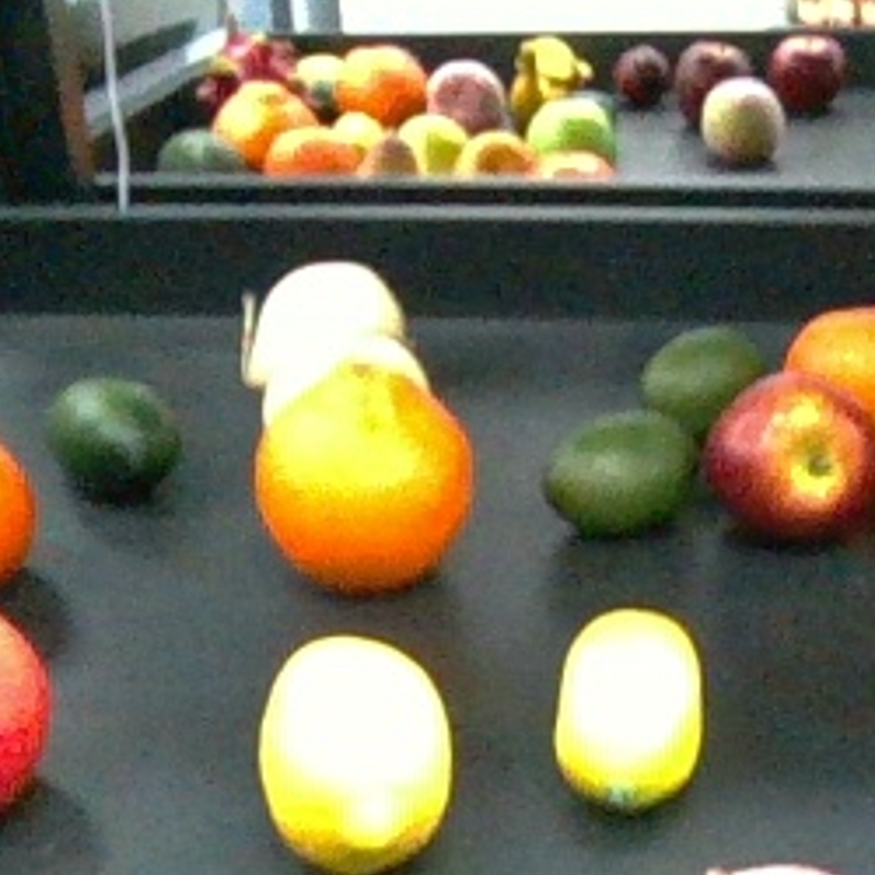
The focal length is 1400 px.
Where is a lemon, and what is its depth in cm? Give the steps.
Pixel: (355, 736)
Edges: (260, 757), (449, 757)
Span in the image = 449 - 260 = 189 px
Physical span ~ 6.3 cm
Depth = focal length * physical span / span in the image = 1400 * 6.3 / 189 = 46.7 cm
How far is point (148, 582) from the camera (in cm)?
66.0
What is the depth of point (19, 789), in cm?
49.9
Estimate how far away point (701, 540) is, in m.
0.689
